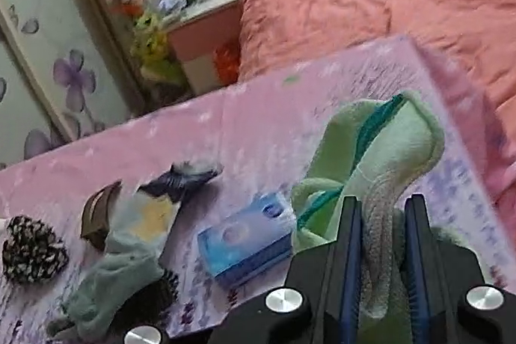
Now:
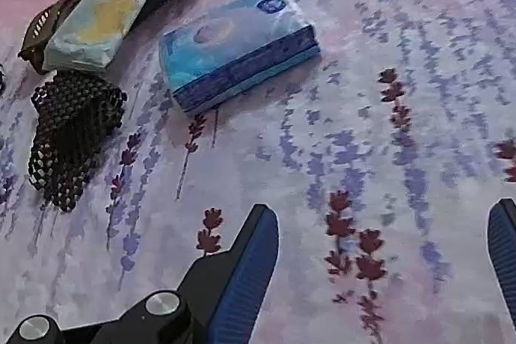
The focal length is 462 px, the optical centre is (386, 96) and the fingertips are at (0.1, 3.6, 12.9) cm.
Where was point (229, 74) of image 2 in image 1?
[250, 263]
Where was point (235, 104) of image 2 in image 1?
[257, 281]
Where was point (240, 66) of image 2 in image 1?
[257, 257]
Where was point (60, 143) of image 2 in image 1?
[131, 309]
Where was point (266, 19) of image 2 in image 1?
[270, 223]
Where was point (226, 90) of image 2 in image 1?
[249, 273]
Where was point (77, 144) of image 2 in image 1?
[146, 310]
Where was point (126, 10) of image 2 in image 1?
[166, 213]
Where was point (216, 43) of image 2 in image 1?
[238, 242]
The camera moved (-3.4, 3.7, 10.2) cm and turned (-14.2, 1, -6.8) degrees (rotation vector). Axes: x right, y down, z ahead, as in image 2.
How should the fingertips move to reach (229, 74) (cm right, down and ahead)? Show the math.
In image 1: (250, 263)
Lens distortion: too large to triangulate
Estimated depth ~ 19.8 cm
Right of the camera ~ -7.0 cm
Down from the camera ~ -1.0 cm
Offset = (right, down, depth) - fingertips = (-7.0, -1.0, 19.8) - (0.1, 3.6, 12.9) = (-7.1, -4.6, 6.9) cm
If I closed now, would that point be between the fingertips? no
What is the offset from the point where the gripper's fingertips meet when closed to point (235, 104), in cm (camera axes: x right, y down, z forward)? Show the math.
In image 1: (257, 281)
Lens distortion: too large to triangulate
Estimated depth ~ 20.5 cm
Right of the camera ~ -6.9 cm
Down from the camera ~ 0.3 cm
Offset = (right, down, depth) - fingertips = (-6.9, 0.3, 20.5) - (0.1, 3.6, 12.9) = (-7.0, -3.3, 7.6) cm
If I closed now, would that point be between the fingertips? no
